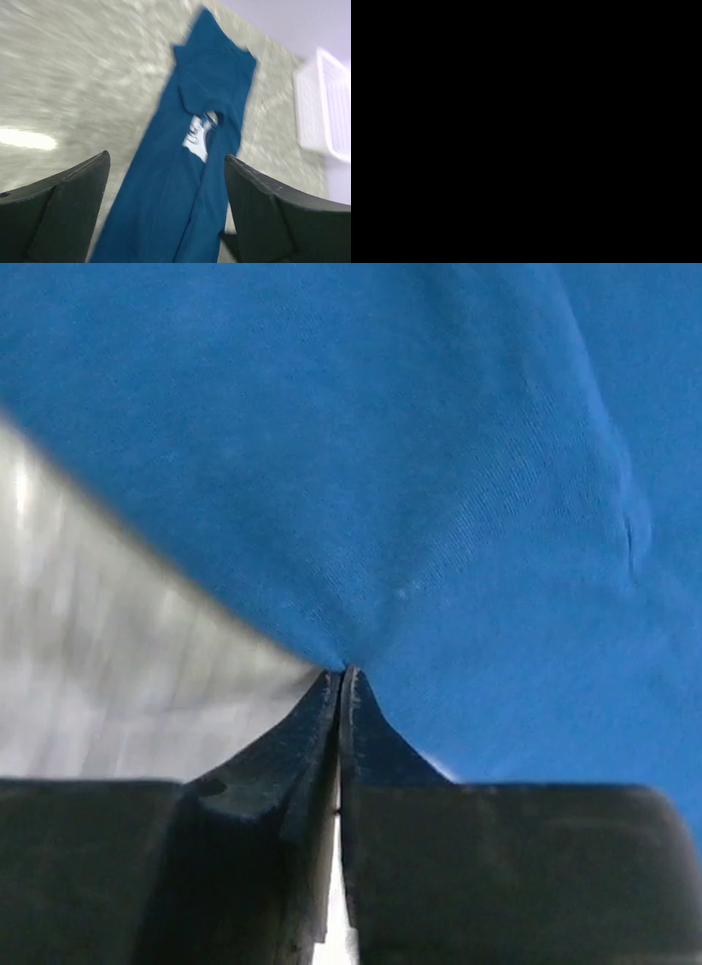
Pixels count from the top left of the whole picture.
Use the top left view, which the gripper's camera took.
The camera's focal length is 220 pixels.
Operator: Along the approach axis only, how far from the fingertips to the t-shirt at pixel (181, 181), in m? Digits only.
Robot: 0.116
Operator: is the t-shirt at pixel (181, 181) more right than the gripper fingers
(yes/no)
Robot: Yes.
